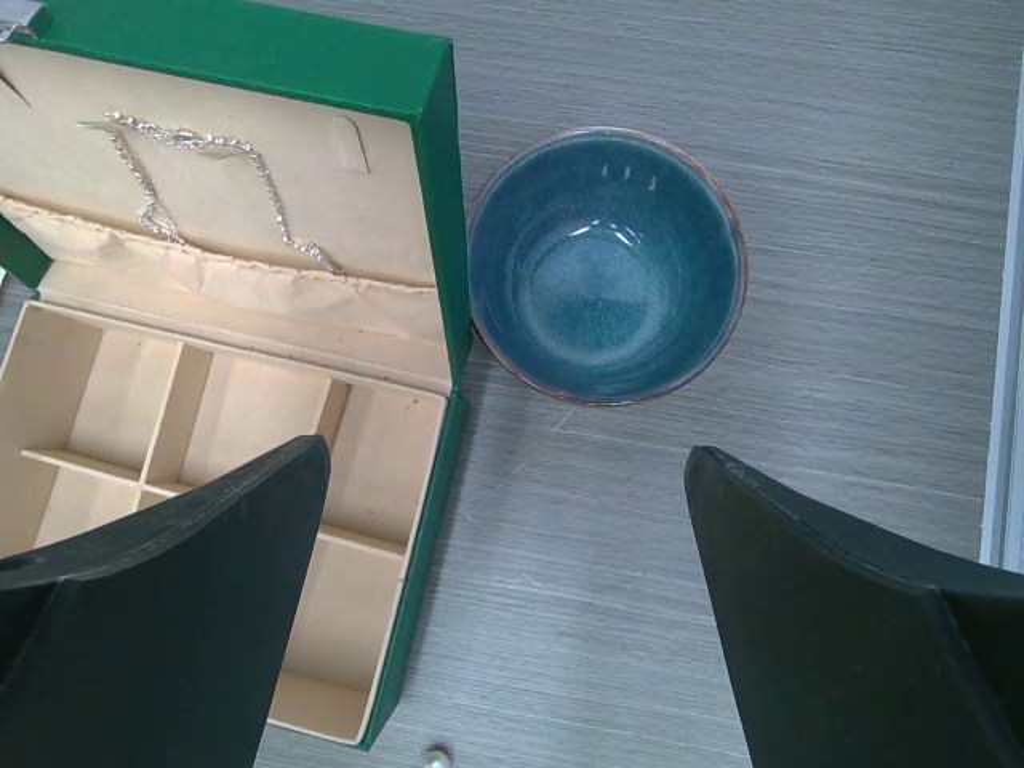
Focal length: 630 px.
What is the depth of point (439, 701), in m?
0.337
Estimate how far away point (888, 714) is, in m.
0.071
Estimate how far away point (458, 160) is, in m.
0.192
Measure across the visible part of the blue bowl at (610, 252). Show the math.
Actual size ≈ 13.9 cm
Opposite edges: (608, 128), (608, 404)
Size in pixels = 404 − 128 = 276 px
